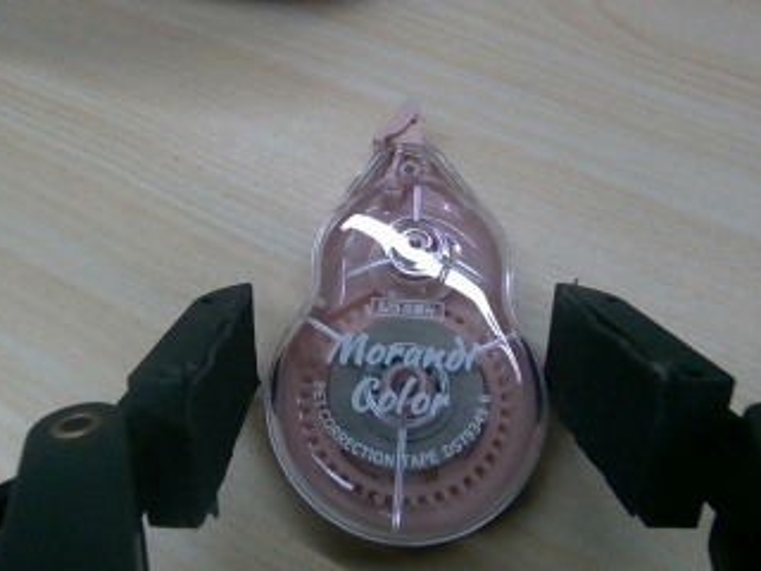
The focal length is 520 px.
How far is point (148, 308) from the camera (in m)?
0.119
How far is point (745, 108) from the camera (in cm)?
13.6
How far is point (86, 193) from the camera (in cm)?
13.2
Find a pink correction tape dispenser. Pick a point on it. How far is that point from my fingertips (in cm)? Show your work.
Where the fingertips would meet: pixel (399, 315), depth ~ 11.2 cm
Pink correction tape dispenser: pixel (405, 386), depth ~ 8.3 cm
Ahead = object depth - fingertip depth = 8.3 - 11.2 = -2.9 cm
Right of the fingertips ~ -0.1 cm
Down from the fingertips ~ 1.0 cm
Total distance = sqrt(ahead**2 + right**2 + down**2) = sqrt((-2.9)**2 + (-0.1)**2 + 1.0**2) = 3.1 cm
